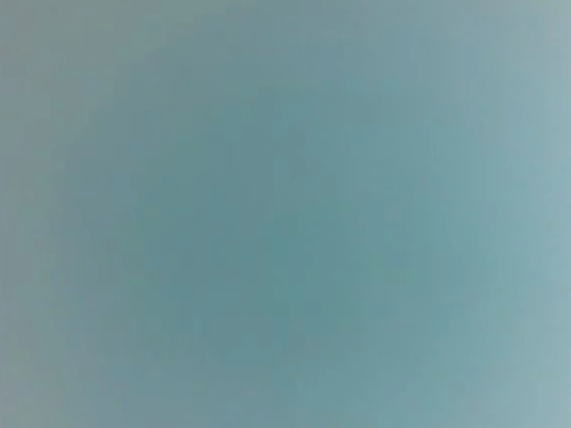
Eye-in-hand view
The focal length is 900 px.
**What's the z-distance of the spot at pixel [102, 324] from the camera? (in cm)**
23.2 centimetres

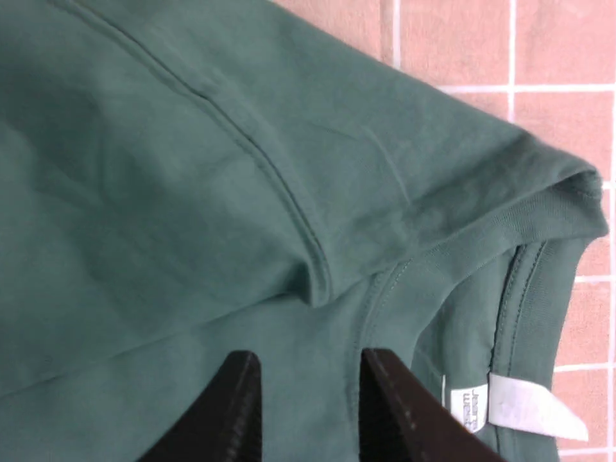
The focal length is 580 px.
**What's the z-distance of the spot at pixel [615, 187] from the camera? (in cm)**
26.8 centimetres

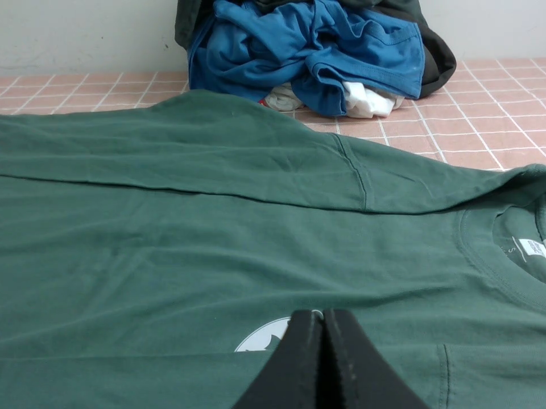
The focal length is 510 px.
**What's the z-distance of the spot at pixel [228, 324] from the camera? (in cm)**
33.0 centimetres

